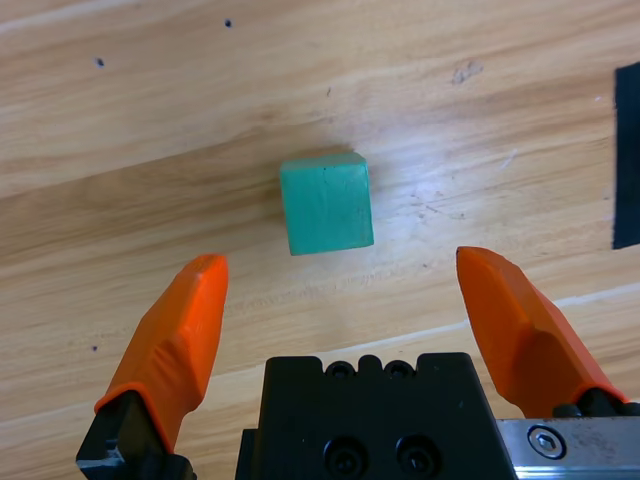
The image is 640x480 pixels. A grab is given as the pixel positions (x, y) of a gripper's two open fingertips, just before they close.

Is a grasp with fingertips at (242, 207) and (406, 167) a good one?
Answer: Yes

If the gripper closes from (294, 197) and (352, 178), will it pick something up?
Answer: No

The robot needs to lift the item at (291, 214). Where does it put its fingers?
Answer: [[266, 204], [383, 189]]

